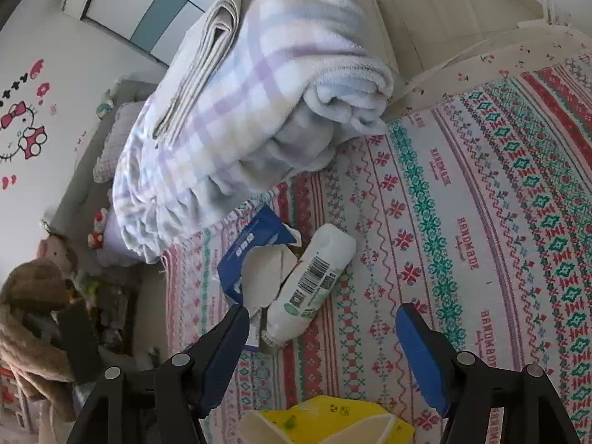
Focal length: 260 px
Q: Camera-to-cross-stitch-patterned bedspread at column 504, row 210 range, in inches? Round it. Spell it out.
A: six inches
Q: Camera-to-yellow plastic packet range, in inches? Round it. Spell it out.
A: five inches
Q: Camera-to-white plastic bottle range, in inches? Round it. Spell it out.
A: eight inches
Q: Is the width of the white plastic bottle above 2.8 inches? Write 1 for yes and 0 for no.
A: 0
Q: how far is the white plastic bottle at column 329, row 251 from the cross-stitch-patterned bedspread at column 504, row 210 in real life
Answer in inches. Round it. Spell it out.
A: six inches
